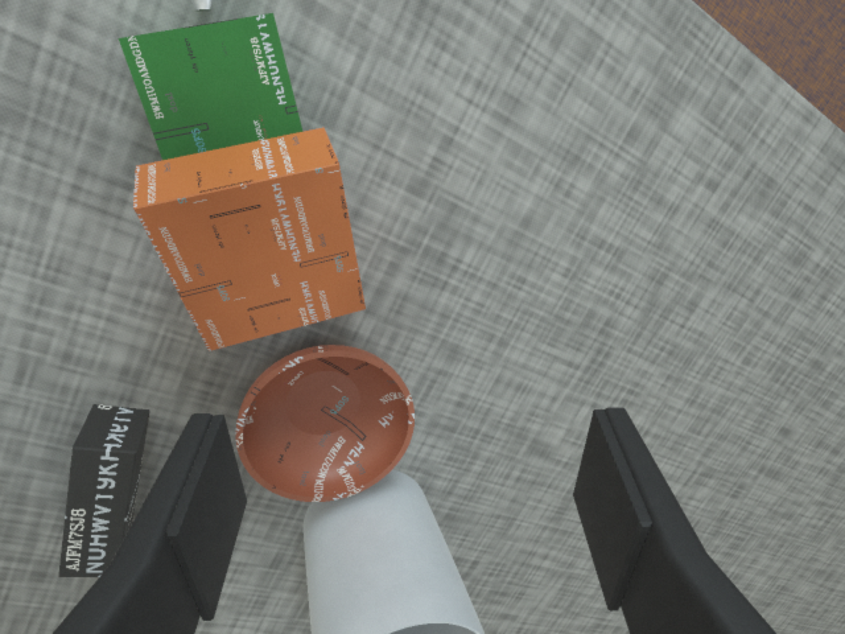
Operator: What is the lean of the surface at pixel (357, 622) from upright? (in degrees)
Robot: 0
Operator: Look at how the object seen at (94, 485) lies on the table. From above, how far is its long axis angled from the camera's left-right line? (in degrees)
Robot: 73
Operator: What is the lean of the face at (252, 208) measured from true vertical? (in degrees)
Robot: 68
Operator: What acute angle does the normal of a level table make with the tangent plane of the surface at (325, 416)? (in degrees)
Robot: 90
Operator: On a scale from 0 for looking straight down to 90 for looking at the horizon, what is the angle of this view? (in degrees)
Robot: 28
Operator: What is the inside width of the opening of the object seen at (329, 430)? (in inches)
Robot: 3
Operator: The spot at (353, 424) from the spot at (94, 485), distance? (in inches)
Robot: 5
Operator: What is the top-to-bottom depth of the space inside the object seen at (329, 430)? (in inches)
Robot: 1
